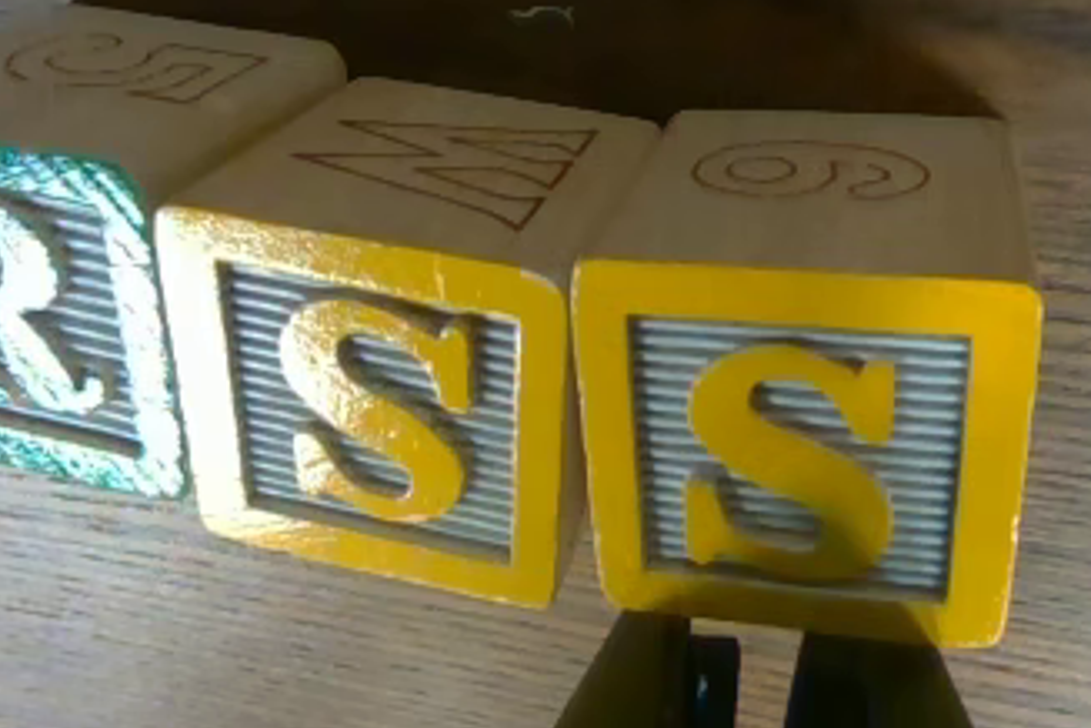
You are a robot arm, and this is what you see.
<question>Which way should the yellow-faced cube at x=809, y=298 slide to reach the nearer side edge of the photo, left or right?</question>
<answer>Right</answer>
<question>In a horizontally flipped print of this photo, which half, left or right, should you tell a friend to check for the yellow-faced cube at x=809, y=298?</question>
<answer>Left</answer>
